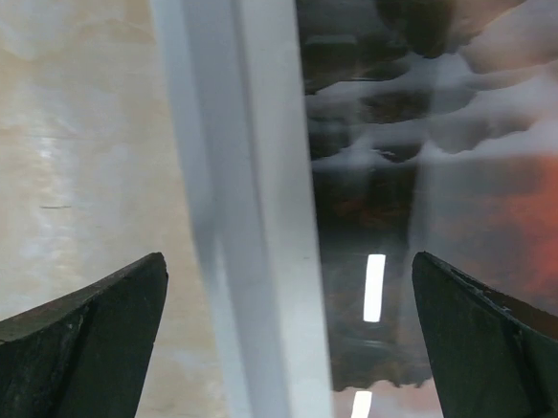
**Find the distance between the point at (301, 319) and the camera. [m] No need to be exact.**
0.20 m.

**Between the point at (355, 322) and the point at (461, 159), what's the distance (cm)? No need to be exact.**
9 cm.

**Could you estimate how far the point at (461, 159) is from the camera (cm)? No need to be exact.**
17 cm.

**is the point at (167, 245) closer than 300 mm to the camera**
Yes.

